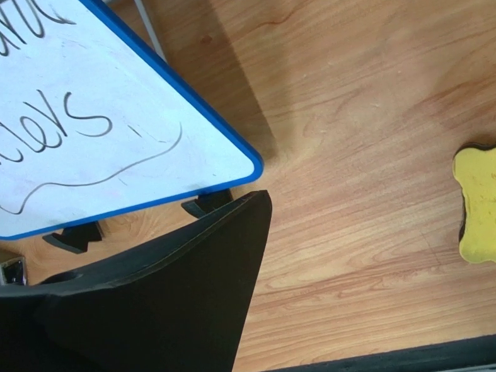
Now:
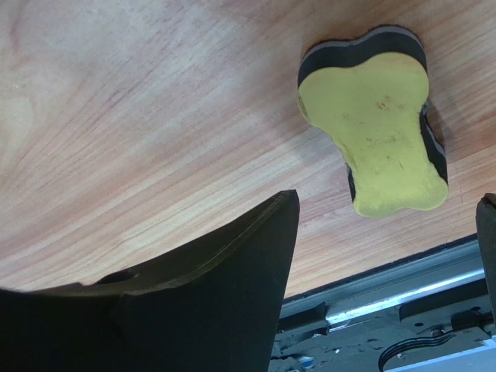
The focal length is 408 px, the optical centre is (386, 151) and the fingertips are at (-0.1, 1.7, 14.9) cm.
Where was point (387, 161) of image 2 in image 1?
[488, 215]
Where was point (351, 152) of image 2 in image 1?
[469, 202]
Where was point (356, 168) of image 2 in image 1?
[469, 213]
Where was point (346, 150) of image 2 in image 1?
[468, 199]
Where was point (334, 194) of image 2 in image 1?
[445, 250]
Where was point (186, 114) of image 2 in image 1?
[387, 167]
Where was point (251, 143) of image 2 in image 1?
[411, 195]
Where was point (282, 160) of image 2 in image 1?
[423, 212]
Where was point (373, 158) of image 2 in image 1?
[480, 211]
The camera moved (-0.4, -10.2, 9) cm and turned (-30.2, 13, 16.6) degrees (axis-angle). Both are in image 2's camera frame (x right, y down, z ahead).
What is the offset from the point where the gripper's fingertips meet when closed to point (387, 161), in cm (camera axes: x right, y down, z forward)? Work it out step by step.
Same point in image 1: (488, 215)
Lens distortion: small
With the camera's turn undone = (488, 215) rotated by (30.2, -13, -16.6) degrees = (378, -25)
Shift in y = -25 - 161 = -186 px
Pixels from centre = -25 - 151 = -176 px
Depth = (focal length * move down - pixels from centre * move ahead) / shift = (408 * (-10.2) - (-176) * 9) / (-186) = (-4161.6 - (-1584)) / (-186) = -2577.6 / (-186) = 13.9 cm
Right of the camera = (x - centre x) * depth / focal length = (387 - 386) * 13.9 / 408 = 0.0 cm
Down from the camera = (y - centre y) * depth / focal length = (161 - 151) * 13.9 / 408 = 0.3 cm
From the fingertips = (right, down, depth) - fingertips = (0.0, 0.3, 13.9) - (-0.1, 1.7, 14.9) = (0.1, -1.4, -1.0) cm
Is that point where the fingertips would close? maybe
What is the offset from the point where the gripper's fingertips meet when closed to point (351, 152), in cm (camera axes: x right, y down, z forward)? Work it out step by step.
Same point in image 1: (469, 202)
Lens distortion: small
With the camera's turn undone = (469, 202) rotated by (30.2, -13, -16.6) degrees = (356, -34)
Shift in y = -34 - 152 = -186 px
Pixels from centre = -34 - 151 = -185 px
Depth = (focal length * move down - pixels from centre * move ahead) / shift = (408 * (-10.2) - (-185) * 9) / (-186) = (-4161.6 - (-1665)) / (-186) = -2496.6 / (-186) = 13.4 cm
Right of the camera = (x - centre x) * depth / focal length = (351 - 386) * 13.4 / 408 = -1.1 cm
Down from the camera = (y - centre y) * depth / focal length = (152 - 151) * 13.4 / 408 = 0.0 cm
From the fingertips = (right, down, depth) - fingertips = (-1.1, 0.0, 13.4) - (-0.1, 1.7, 14.9) = (-1.0, -1.7, -1.5) cm
Is that point where the fingertips would close? no
